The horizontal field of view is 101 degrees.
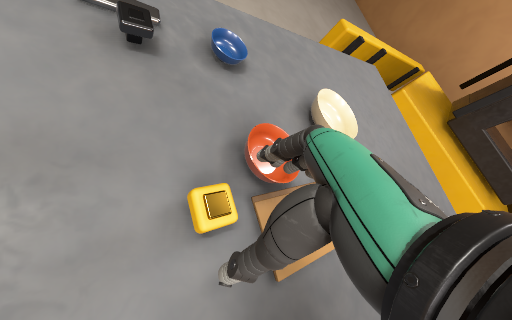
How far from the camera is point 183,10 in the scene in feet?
1.437

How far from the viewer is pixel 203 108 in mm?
367

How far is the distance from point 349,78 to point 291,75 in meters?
0.343

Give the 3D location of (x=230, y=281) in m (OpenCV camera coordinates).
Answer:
(-0.018, 0.085, 0.148)

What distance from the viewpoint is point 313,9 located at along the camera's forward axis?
10.979 feet

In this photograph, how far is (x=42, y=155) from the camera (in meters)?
0.227

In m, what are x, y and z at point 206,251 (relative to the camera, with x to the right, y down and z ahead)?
(-0.065, 0.121, 0.279)

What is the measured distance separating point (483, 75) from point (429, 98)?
989mm

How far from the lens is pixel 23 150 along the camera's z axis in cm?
22.0

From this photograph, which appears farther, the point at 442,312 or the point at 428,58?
the point at 428,58

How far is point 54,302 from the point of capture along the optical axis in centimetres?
19.1

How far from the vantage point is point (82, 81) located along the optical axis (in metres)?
0.278

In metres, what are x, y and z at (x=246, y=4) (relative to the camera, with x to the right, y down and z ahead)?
(-0.102, -1.670, 2.264)

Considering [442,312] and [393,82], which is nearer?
[442,312]

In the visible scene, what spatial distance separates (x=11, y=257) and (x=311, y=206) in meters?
0.269

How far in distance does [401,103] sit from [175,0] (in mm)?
1870

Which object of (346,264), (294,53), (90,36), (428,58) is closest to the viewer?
(346,264)

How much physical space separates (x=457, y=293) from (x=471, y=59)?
5.583m

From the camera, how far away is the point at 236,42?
1.493 feet

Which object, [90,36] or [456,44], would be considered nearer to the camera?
[90,36]

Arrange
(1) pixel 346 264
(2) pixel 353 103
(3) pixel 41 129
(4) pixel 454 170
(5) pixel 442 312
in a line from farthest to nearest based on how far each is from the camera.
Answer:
(4) pixel 454 170 → (2) pixel 353 103 → (3) pixel 41 129 → (1) pixel 346 264 → (5) pixel 442 312

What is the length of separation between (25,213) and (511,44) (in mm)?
5681

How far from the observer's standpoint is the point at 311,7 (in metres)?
3.332
